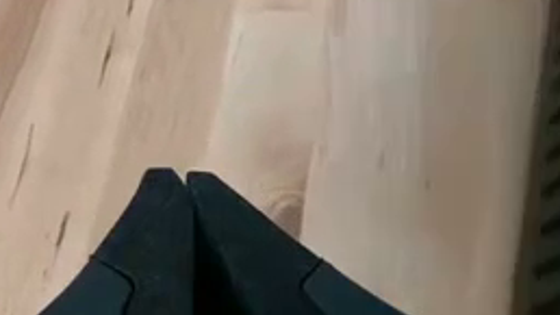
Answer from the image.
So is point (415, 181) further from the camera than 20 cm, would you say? yep
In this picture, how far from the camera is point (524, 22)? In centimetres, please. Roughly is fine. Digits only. 33
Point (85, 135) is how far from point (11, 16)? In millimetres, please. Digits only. 91
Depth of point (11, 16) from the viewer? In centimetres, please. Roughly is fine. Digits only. 36
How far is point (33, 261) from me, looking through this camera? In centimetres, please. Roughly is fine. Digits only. 29
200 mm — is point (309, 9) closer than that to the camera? nope
